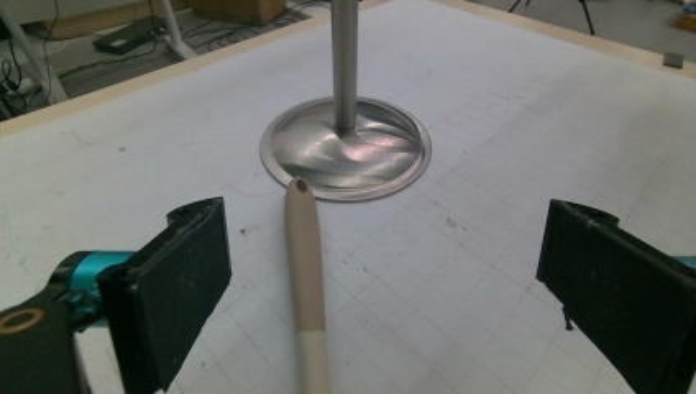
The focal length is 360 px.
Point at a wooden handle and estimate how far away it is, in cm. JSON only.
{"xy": [302, 240], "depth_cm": 22.3}
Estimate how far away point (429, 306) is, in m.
0.209
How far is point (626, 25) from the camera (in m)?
2.231
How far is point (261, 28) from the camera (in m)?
2.122
